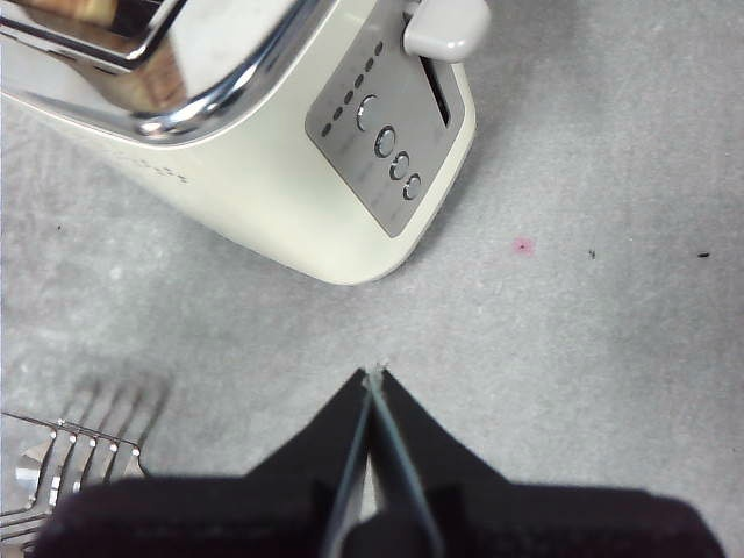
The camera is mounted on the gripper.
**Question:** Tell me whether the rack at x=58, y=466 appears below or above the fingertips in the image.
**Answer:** below

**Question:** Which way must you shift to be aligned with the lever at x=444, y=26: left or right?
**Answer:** right

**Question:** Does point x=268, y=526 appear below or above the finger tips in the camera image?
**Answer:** below

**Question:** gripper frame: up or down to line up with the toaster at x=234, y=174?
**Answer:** up

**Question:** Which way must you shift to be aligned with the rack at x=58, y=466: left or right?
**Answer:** left

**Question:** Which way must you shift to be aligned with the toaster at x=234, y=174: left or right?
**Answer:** left

